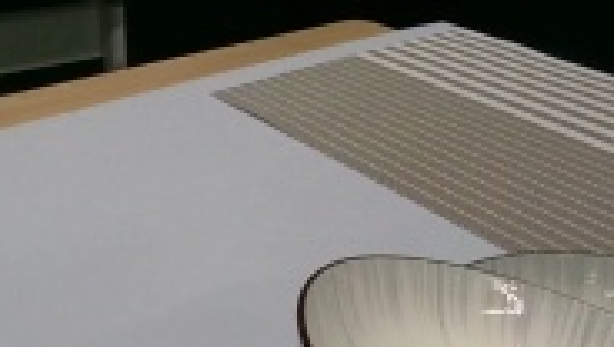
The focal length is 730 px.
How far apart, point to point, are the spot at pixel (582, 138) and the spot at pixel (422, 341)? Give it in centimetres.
Straight line: 30.0 centimetres.
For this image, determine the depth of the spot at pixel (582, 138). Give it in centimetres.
That's 50.7 centimetres.
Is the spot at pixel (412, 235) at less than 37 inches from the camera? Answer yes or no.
Yes
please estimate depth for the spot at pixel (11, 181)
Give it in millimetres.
It's about 394 millimetres away.
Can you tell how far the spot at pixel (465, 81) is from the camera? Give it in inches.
23.0 inches.
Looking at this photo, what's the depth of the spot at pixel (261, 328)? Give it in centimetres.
The depth is 30.3 centimetres.
